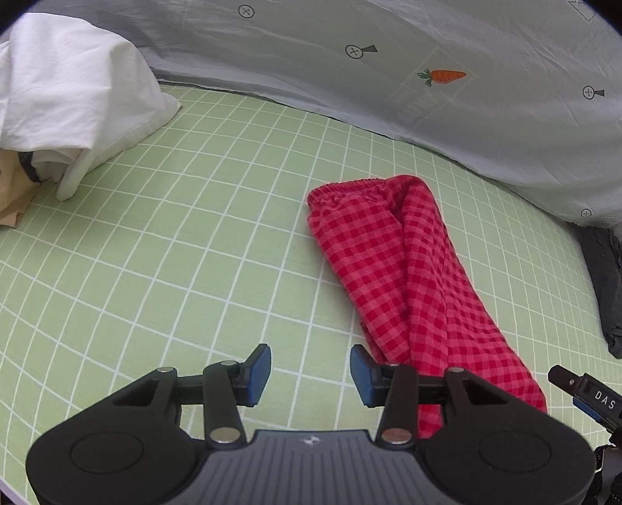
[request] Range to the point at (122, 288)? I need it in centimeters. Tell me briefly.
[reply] Close to 23.4 centimeters.
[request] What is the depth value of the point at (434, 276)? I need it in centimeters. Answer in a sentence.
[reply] It's roughly 24.8 centimeters from the lens.
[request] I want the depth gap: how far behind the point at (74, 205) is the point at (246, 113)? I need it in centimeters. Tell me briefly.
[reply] 14.1 centimeters more distance.
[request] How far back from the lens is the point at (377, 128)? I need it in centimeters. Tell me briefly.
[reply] Looks like 44.3 centimeters.
